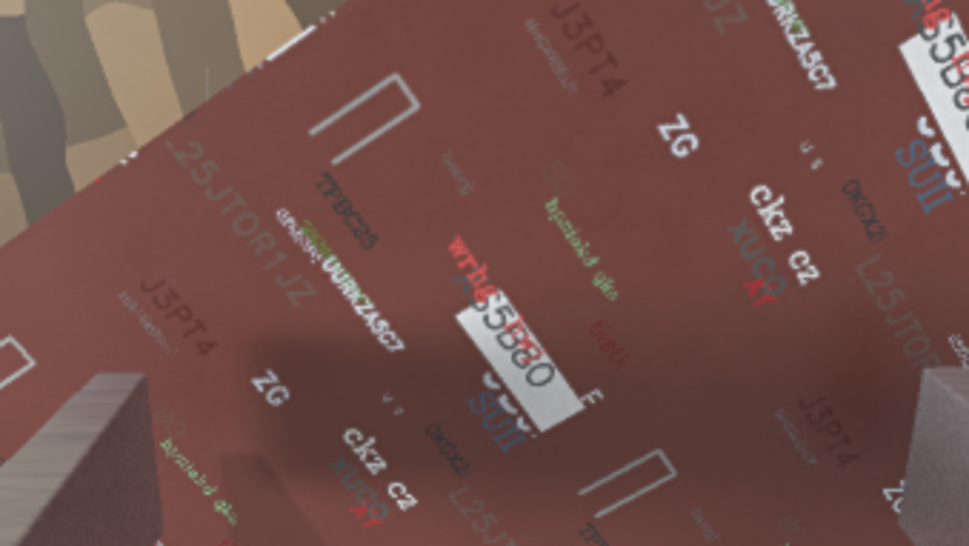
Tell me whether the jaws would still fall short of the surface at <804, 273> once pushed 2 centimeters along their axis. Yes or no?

No.

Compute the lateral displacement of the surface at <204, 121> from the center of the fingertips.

Estimate: 3.9 centimeters to the left.

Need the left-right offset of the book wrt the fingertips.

I'd say 1.1 centimeters to the right.

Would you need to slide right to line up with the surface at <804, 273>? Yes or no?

Yes.

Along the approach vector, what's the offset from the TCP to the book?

Looks like 0.9 centimeters.

